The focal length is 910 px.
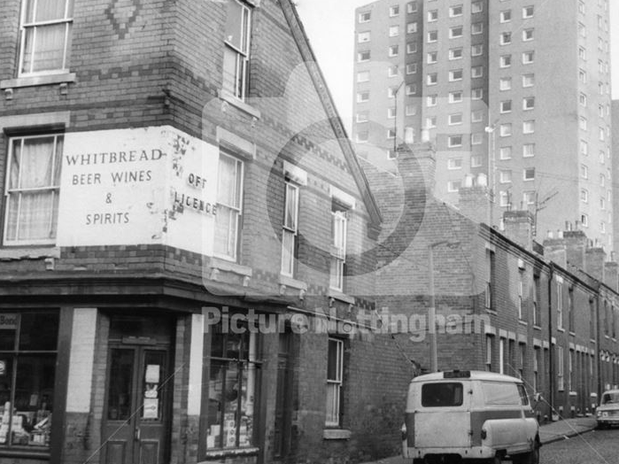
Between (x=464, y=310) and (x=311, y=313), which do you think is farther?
(x=464, y=310)

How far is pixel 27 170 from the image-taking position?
16390 millimetres

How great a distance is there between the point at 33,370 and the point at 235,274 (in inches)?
155

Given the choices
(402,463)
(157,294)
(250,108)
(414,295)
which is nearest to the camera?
(157,294)

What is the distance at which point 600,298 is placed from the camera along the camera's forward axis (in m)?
49.7

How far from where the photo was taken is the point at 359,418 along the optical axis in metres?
22.3

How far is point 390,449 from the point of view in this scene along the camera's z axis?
24.2 m

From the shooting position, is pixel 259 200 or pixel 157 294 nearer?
pixel 157 294

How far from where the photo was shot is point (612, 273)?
55445 millimetres

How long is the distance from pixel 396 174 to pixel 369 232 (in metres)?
7.89

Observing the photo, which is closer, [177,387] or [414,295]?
[177,387]

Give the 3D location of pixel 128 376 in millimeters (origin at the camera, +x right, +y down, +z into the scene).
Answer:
(-2986, 2393, 15362)

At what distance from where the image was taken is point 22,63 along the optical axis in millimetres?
16755

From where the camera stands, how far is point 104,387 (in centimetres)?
1500

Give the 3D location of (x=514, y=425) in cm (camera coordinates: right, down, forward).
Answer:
(448, 424, 2002)

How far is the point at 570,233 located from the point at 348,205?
32225 millimetres

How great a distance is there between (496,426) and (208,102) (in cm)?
893

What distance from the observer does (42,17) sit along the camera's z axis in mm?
16807

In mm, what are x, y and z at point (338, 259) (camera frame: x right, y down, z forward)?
(700, 665, 21868)

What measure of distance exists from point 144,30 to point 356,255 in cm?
880

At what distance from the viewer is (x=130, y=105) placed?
1567cm

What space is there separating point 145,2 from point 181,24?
29.7 inches

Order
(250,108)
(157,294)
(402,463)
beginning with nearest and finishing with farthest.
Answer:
1. (157,294)
2. (250,108)
3. (402,463)
